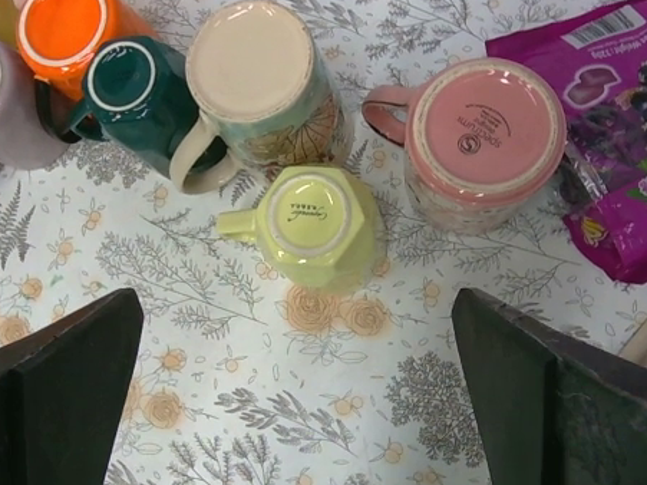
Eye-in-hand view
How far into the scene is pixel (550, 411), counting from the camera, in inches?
3.7 in, roughly.
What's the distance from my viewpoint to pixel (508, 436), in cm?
About 11.4 cm.
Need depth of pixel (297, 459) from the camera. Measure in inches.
Approximately 16.2 in.
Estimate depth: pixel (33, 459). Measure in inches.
The camera is 3.5 in from pixel (33, 459).
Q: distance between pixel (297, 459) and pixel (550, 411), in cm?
Roughly 34.7 cm in a straight line.
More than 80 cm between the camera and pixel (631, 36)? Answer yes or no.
No
